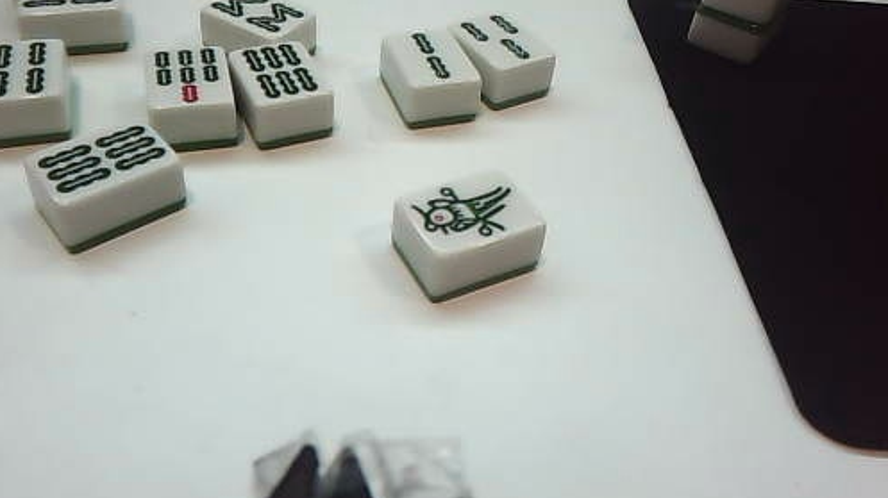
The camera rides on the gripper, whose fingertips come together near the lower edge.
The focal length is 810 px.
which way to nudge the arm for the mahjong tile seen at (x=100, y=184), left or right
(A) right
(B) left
(B) left
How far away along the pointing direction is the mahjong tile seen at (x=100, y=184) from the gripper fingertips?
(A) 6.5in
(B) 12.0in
(A) 6.5in
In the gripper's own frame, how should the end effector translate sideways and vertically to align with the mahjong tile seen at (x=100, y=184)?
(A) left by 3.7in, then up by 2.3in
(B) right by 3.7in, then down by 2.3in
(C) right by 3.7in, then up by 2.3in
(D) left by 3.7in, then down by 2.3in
(D) left by 3.7in, then down by 2.3in
